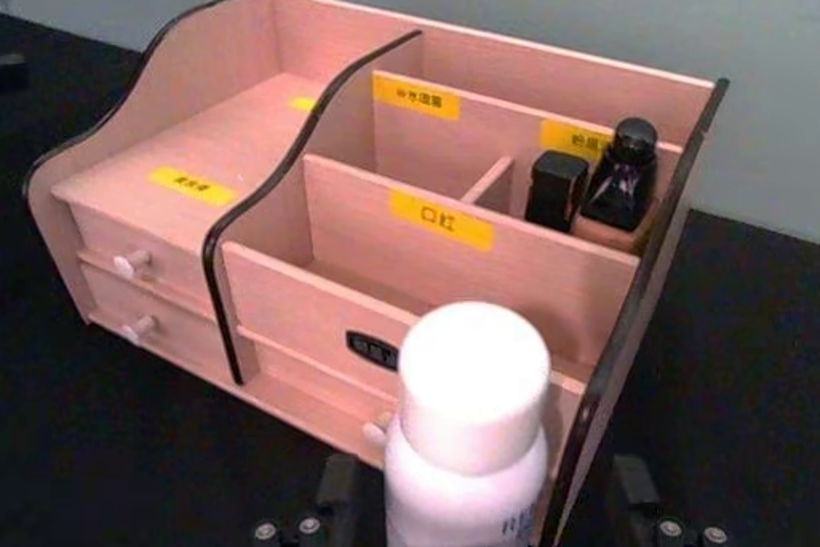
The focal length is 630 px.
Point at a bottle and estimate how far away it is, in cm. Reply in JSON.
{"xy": [465, 440], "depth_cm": 13.9}
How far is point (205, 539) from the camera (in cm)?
25.6
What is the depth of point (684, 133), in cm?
31.3
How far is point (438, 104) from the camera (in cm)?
31.0
